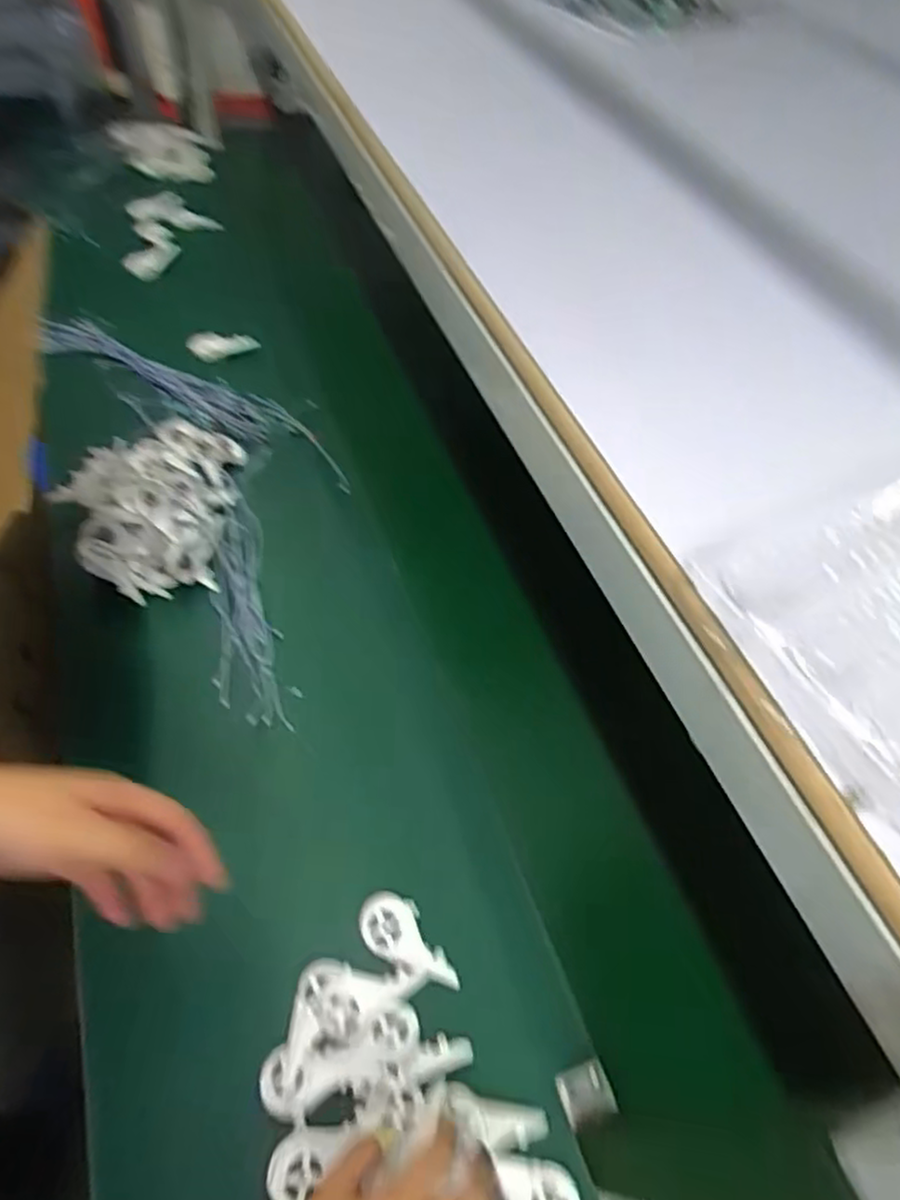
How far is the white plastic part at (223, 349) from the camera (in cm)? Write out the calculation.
Endpoints: (186, 347), (260, 347)
True span ≈ 11.2 cm
Span in the image = 260 − 186 = 74 px
Focal length ≈ 710 px
Distance = focal length × true span ÷ span in the image = 710 × 11.2 ÷ 74 = 107.5 cm
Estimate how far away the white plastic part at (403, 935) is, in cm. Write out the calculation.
Endpoints: (388, 892), (447, 988)
True span ≈ 9.9 cm
Span in the image = √((447 − 388)² + (988 − 892)²) = 113 px
Distance = focal length × true span ÷ span in the image = 710 × 9.9 ÷ 113 = 62.2 cm
